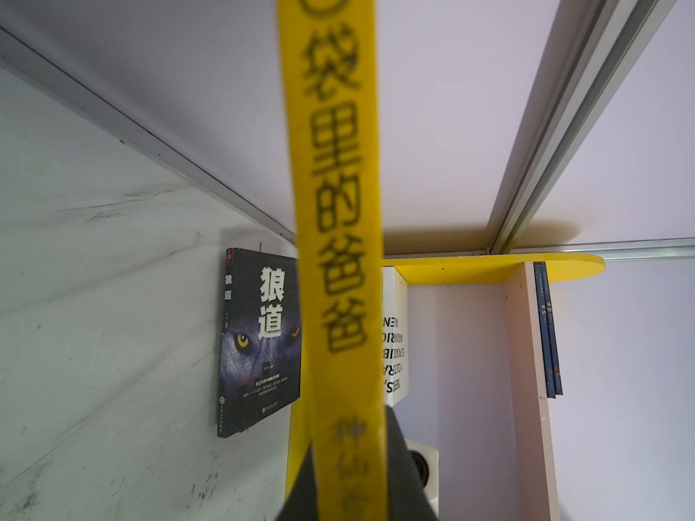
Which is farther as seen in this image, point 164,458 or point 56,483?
point 164,458

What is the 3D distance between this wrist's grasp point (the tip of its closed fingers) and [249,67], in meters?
0.255

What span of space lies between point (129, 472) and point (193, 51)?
33.6 centimetres

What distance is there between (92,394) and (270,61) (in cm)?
28.6

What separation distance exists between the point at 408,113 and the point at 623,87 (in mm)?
172

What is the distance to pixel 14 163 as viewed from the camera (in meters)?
0.206

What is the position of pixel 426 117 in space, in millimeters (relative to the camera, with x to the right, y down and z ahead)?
(76, -128, 276)

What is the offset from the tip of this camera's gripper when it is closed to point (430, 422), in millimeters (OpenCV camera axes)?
(180, 281, 545)

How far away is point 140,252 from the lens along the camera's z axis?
0.935ft

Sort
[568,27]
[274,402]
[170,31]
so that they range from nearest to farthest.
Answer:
[568,27] → [170,31] → [274,402]

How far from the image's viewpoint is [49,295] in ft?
0.729

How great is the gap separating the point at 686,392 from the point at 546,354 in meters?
0.353

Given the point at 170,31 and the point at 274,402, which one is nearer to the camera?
the point at 170,31

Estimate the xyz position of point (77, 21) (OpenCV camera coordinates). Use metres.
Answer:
(-0.190, -0.158, 0.212)

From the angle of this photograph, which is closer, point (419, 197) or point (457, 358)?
point (419, 197)

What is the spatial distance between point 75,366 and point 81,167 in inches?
5.75

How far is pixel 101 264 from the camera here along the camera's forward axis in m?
0.255

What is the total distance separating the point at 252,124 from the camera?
304 mm

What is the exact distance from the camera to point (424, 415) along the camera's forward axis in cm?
64.7

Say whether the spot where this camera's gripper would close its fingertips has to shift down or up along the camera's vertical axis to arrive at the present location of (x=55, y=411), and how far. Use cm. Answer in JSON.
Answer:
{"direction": "down", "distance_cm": 5.3}

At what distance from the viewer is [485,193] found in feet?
1.347

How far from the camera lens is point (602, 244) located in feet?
1.909

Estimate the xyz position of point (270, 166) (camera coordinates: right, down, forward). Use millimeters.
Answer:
(-96, -112, 376)

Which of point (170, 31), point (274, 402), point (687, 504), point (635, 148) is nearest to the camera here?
point (170, 31)

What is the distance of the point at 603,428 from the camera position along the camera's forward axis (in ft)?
1.792

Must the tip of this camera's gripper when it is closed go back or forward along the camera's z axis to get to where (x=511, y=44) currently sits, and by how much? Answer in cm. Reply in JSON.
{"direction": "forward", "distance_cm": 10.7}

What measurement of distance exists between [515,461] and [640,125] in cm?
58.6
